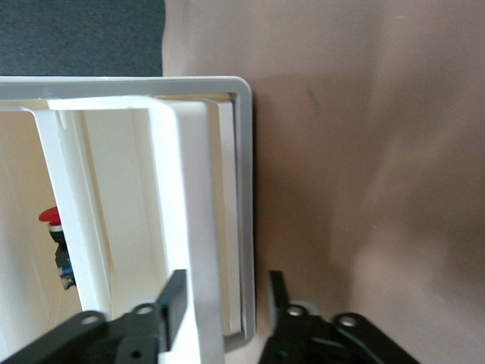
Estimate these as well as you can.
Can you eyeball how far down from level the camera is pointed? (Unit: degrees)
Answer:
22°
